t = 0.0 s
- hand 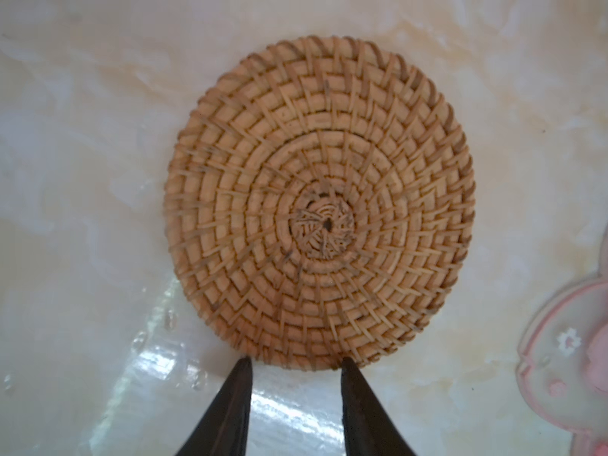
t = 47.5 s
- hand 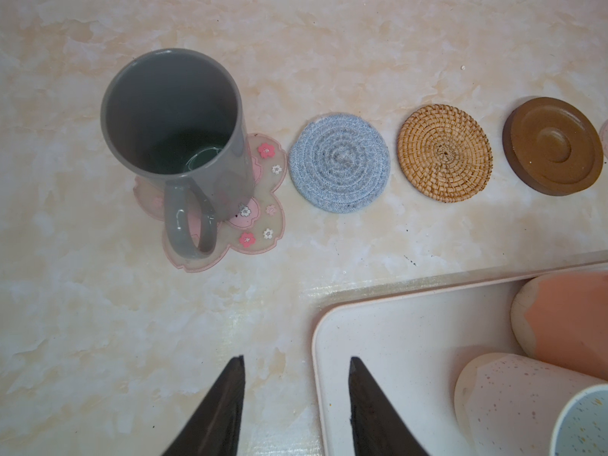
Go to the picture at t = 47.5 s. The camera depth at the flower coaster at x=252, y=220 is 256 mm.
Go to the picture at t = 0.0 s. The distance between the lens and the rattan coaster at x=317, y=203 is 87 mm.
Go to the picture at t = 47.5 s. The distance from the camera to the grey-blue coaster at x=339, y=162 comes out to 271 mm.
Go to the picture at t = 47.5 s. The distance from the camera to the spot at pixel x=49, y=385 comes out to 213 mm.
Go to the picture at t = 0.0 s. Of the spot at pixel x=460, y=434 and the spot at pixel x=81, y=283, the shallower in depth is the spot at pixel x=81, y=283.
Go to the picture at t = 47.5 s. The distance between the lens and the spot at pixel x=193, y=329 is 232 mm.
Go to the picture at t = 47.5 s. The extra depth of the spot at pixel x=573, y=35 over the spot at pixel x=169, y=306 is 108 mm.
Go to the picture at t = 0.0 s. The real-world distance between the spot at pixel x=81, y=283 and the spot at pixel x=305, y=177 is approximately 82 mm.
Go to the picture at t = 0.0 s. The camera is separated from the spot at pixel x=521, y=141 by 98 mm.
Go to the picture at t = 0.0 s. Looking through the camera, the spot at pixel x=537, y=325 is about 111 mm away.
